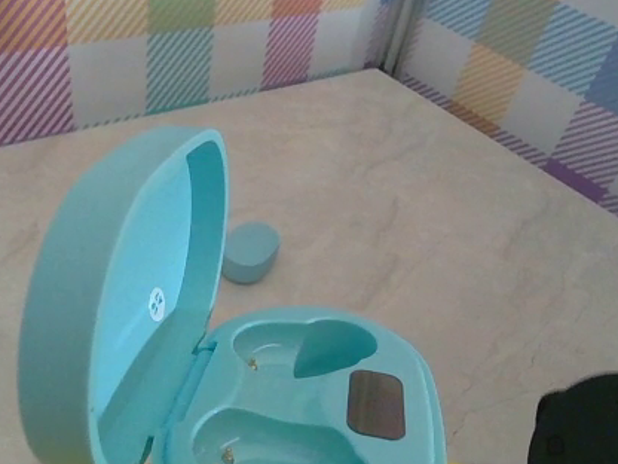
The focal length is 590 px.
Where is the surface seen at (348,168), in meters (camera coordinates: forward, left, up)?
(0.654, -0.043, 0.068)

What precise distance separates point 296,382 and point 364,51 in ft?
2.891

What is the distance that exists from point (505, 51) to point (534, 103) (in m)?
0.082

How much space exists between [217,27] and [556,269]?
457 mm

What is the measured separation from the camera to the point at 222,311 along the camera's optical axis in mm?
445

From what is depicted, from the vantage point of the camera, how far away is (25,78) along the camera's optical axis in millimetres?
557

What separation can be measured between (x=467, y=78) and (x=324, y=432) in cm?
87.0

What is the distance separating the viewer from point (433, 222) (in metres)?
0.605

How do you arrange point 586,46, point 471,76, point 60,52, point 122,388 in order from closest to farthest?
point 122,388 < point 60,52 < point 586,46 < point 471,76

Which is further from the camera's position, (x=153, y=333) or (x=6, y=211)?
(x=6, y=211)

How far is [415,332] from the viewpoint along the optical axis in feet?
1.552

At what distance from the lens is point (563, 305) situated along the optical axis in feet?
1.786

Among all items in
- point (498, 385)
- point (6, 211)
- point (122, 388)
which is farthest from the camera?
point (6, 211)

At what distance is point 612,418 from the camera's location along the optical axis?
173 mm

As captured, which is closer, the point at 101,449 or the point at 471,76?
the point at 101,449

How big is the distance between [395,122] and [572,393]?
0.613 meters

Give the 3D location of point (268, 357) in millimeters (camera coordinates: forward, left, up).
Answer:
(102, 7, -22)

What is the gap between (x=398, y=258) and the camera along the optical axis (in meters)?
0.547

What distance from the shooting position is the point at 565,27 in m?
0.765

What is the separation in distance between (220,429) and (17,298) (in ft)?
1.277

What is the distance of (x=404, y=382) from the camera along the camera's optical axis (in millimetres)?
91

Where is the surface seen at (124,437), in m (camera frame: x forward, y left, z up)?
(0.076, 0.025, -0.028)

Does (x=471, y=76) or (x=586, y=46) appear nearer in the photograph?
(x=586, y=46)
